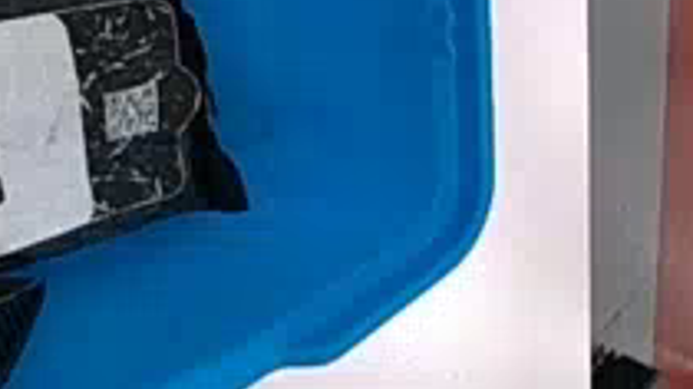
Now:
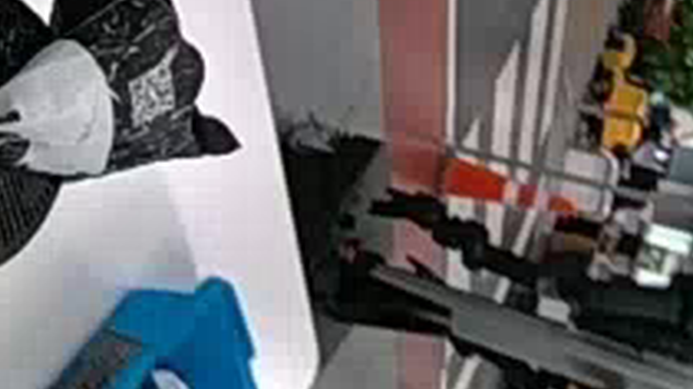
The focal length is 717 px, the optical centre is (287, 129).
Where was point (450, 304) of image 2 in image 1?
out of view
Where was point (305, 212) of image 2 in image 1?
out of view
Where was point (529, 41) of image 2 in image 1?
out of view
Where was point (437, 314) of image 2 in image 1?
out of view
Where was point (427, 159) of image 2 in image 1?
out of view
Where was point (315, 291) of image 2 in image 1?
out of view
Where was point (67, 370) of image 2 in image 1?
out of view
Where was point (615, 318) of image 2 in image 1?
out of view
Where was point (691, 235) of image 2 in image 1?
out of view
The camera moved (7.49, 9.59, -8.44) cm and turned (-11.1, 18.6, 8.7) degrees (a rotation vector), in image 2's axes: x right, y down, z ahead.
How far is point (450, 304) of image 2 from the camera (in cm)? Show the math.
In image 1: out of view, so can't triangulate
Depth: about 201.7 cm
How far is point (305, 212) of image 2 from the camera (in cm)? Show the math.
In image 1: out of view, so can't triangulate
Depth: about 204.3 cm
